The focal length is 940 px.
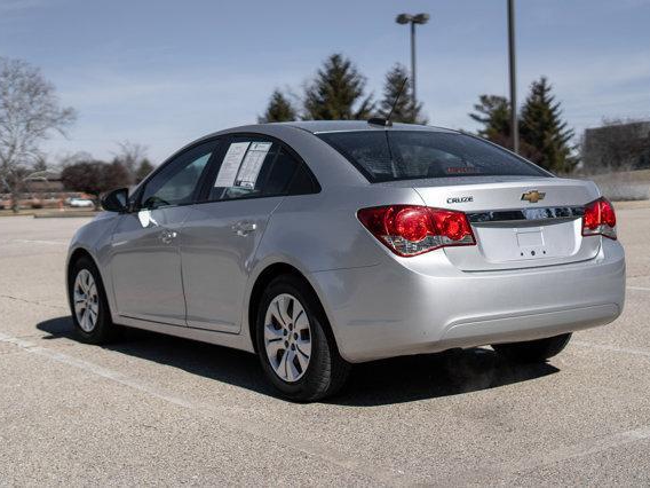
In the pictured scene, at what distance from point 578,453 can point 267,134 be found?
287 cm

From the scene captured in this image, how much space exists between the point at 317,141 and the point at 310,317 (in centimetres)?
112

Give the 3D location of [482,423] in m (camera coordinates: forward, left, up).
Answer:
(4.78, -0.80, -0.92)

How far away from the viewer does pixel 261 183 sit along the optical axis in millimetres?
5807

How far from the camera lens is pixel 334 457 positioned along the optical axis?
429cm

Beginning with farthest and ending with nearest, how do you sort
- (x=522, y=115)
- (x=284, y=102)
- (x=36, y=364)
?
(x=522, y=115) → (x=284, y=102) → (x=36, y=364)

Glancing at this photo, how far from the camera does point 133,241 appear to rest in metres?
6.87

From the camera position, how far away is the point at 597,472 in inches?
154

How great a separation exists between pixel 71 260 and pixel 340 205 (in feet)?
11.9

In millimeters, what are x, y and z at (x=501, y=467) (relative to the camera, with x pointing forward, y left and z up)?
(4045, -765, -968)

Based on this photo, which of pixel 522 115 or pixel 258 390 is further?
pixel 522 115

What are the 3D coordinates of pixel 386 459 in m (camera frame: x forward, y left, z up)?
(4.22, -0.28, -0.97)

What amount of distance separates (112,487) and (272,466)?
0.70 meters

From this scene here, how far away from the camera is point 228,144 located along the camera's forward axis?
6294 mm

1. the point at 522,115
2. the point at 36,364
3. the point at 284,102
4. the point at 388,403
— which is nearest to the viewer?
the point at 388,403

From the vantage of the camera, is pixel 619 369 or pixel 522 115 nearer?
pixel 619 369

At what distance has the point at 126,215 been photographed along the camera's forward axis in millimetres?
7126

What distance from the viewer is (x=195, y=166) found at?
6579 millimetres

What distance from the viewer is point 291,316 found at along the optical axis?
5.34 meters

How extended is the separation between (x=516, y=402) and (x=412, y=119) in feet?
153

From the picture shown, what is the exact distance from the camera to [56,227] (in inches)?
1210

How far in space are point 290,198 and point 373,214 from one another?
2.54ft

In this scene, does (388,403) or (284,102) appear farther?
(284,102)
